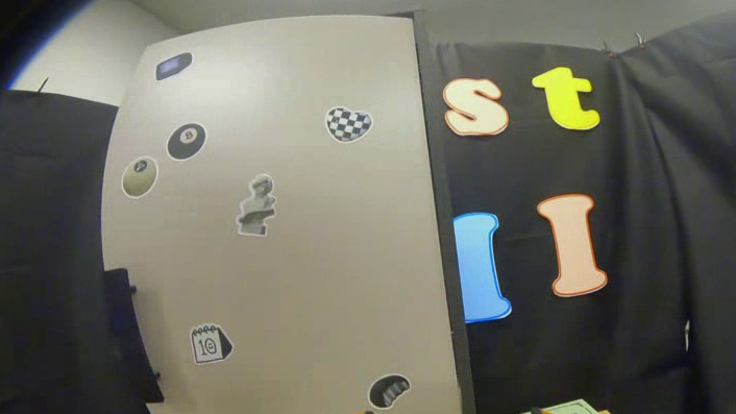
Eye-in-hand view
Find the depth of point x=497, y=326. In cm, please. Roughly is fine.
74 cm.
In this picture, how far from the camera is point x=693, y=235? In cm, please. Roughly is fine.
55 cm.
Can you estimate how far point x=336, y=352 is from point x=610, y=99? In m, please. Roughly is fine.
1.15 m.
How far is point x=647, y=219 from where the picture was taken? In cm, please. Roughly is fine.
70 cm.
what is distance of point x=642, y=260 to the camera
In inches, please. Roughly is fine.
27 in.
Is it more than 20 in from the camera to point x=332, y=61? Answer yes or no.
No.
